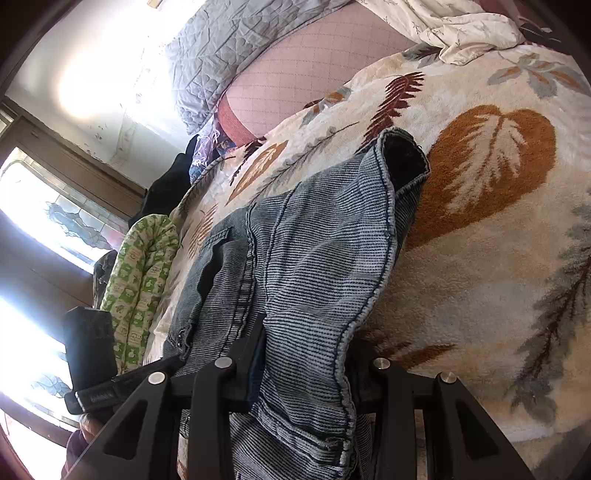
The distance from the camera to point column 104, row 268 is 46.6 centimetres.
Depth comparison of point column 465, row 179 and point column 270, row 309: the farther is point column 465, row 179.
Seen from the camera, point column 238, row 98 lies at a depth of 43.6 centimetres.
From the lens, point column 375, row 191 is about 8.4 centimetres away.
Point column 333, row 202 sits 10.3 centimetres from the camera.
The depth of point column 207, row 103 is 46.4 centimetres.
